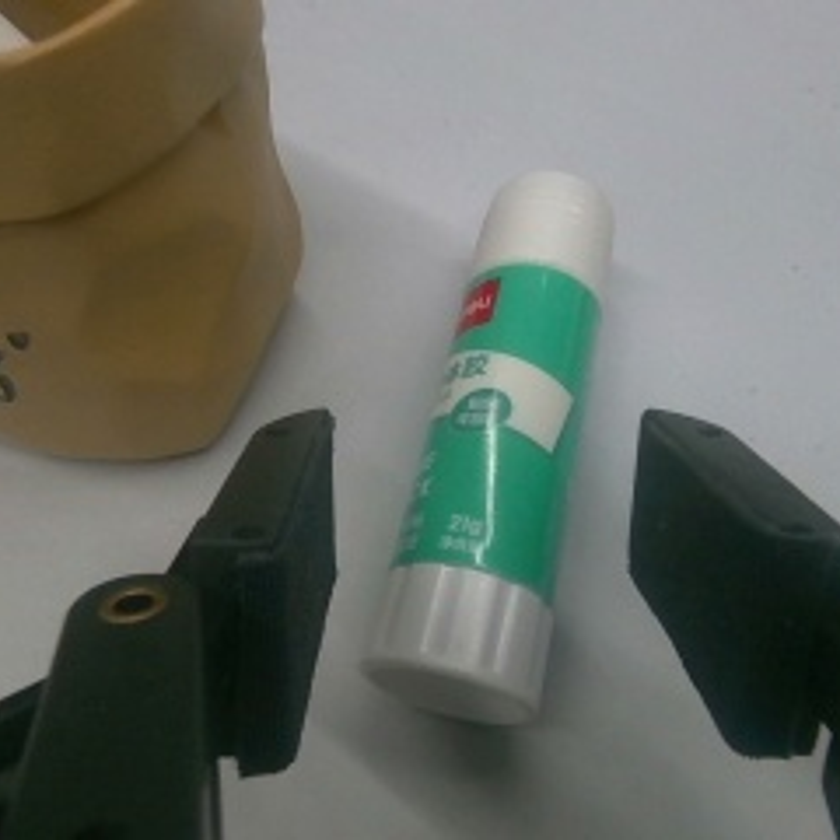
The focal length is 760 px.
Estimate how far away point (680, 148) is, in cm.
18.4
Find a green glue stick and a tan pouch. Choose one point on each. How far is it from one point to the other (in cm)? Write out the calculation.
Green glue stick: at (495, 470), depth ≈ 10.9 cm
Tan pouch: at (8, 225), depth ≈ 8.8 cm
Difference across the image ≈ 6.6 cm
Depth difference = 10.9 − 8.8 = 2.1 cm
Total distance = √(difference across the image² + depth difference²) = √(6.6² + 2.1²) = 6.9 cm
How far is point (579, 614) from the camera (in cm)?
12.3
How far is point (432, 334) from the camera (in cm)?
15.4
